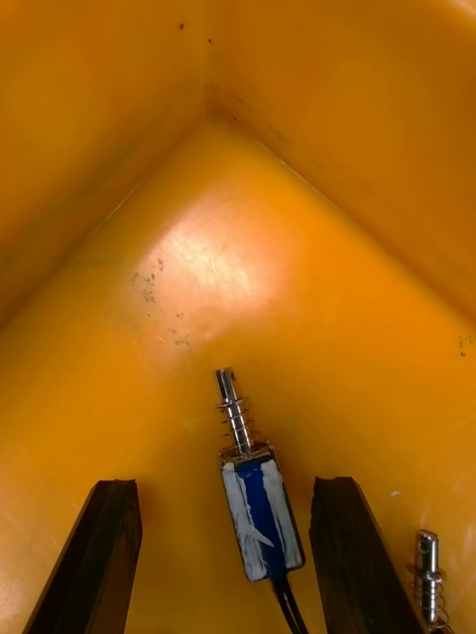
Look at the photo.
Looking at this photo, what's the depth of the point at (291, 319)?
about 0.119 m
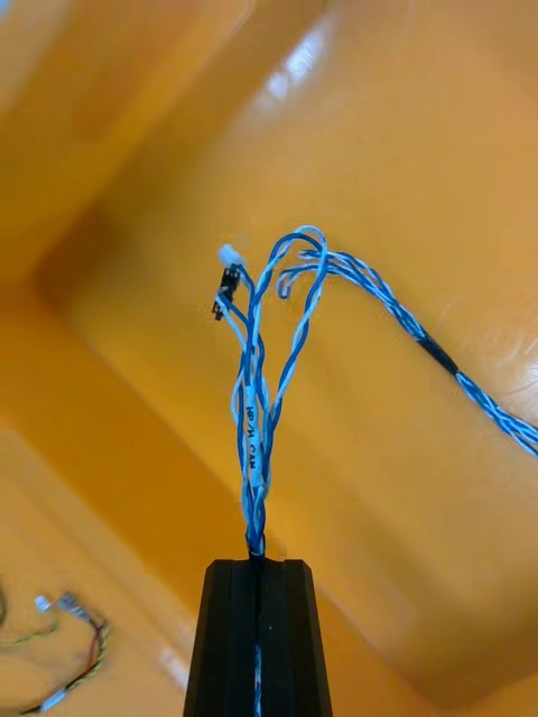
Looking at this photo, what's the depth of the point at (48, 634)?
about 0.264 m
